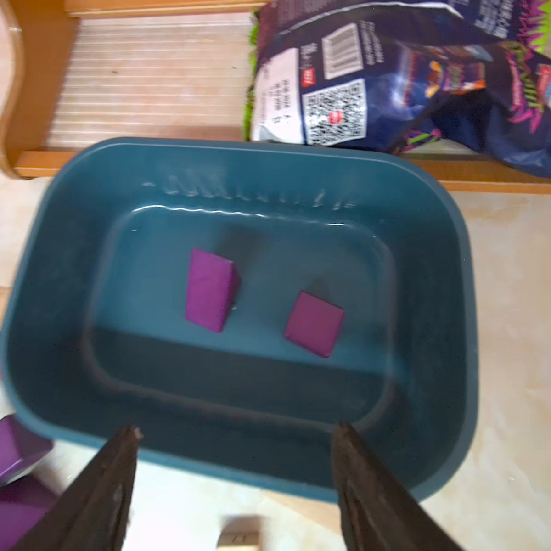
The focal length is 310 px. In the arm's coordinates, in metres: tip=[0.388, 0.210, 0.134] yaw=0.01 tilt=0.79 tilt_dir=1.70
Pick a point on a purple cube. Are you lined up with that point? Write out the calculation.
Purple cube: pixel (313, 323)
Spot straight below the gripper: (252, 405)
Offset right in the picture ≈ 0.039 m
Offset up in the picture ≈ 0.046 m
Picture right, in the arm's axes = (cos(yaw), sin(yaw)) = (cos(0.01), sin(0.01)) = (1.000, 0.010)
Picture up, in the arm's axes = (-sin(yaw), cos(yaw)) = (-0.010, 1.000)
Move = offset right × picture right + offset up × picture up = 0.039 × (1.000, 0.010) + 0.046 × (-0.010, 1.000) = (0.039, 0.046) m
New position = tip + move = (0.388, 0.210) + (0.039, 0.046) = (0.427, 0.256) m
Distance to move = √(0.039² + 0.046²) = 0.060 m
Lined up (within 0.02 m)? 0.060 ≥ 0.02, so no
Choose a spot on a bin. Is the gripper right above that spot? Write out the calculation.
Bin: pixel (54, 285)
Spot straight below the gripper: (252, 405)
Offset right in the picture ≈ -0.128 m
Offset up in the picture ≈ 0.068 m
Picture right, in the arm's axes = (cos(yaw), sin(yaw)) = (cos(0.01), sin(0.01)) = (1.000, 0.010)
Picture up, in the arm's axes = (-sin(yaw), cos(yaw)) = (-0.010, 1.000)
Move = offset right × picture right + offset up × picture up = -0.128 × (1.000, 0.010) + 0.068 × (-0.010, 1.000) = (-0.129, 0.067) m
New position = tip + move = (0.388, 0.210) + (-0.129, 0.067) = (0.259, 0.277) m
Distance to move = √((-0.129)² + 0.067²) = 0.145 m
Lined up (within 0.02 m)? 0.145 ≥ 0.02, so no
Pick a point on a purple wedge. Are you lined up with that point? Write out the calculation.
Purple wedge: pixel (210, 291)
Spot straight below the gripper: (252, 405)
Offset right in the picture ≈ -0.025 m
Offset up in the picture ≈ 0.066 m
Picture right, in the arm's axes = (cos(yaw), sin(yaw)) = (cos(0.01), sin(0.01)) = (1.000, 0.010)
Picture up, in the arm's axes = (-sin(yaw), cos(yaw)) = (-0.010, 1.000)
Move = offset right × picture right + offset up × picture up = -0.025 × (1.000, 0.010) + 0.066 × (-0.010, 1.000) = (-0.026, 0.066) m
New position = tip + move = (0.388, 0.210) + (-0.026, 0.066) = (0.362, 0.276) m
Distance to move = √((-0.026)² + 0.066²) = 0.071 m
Lined up (within 0.02 m)? 0.071 ≥ 0.02, so no
